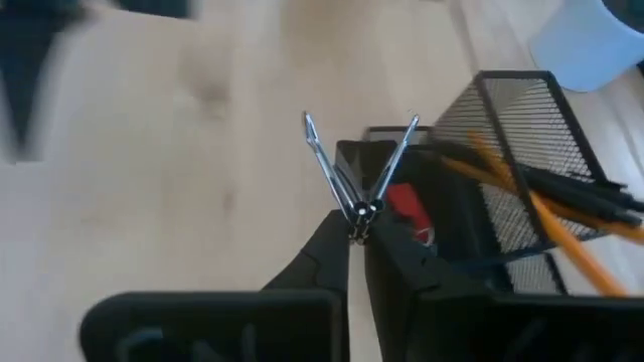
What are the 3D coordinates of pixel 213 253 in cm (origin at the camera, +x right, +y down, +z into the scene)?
(-7.2, 4.9, 22.0)

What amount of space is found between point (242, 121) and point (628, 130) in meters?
0.399

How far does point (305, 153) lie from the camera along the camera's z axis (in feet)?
0.860

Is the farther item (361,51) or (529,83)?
(361,51)

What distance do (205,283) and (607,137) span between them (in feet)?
1.332

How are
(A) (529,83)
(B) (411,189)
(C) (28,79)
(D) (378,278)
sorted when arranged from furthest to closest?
1. (B) (411,189)
2. (A) (529,83)
3. (C) (28,79)
4. (D) (378,278)

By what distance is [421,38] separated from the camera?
1.129 feet

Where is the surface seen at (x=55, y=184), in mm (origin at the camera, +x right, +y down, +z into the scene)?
(-179, 2, 220)

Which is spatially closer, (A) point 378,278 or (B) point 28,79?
(A) point 378,278

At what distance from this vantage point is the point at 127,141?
0.241 metres

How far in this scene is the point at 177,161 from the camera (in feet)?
0.792

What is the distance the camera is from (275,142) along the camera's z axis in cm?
26.1

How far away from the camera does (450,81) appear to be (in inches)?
12.91

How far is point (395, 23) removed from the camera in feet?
1.133

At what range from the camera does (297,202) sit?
24.4 cm

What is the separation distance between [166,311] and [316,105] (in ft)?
0.857

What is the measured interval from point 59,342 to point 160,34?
240mm

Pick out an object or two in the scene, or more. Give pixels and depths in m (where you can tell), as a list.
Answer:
- small clip [359,209]: 0.103 m
- black mesh organizer [503,172]
- red eraser [409,205]: 0.245 m
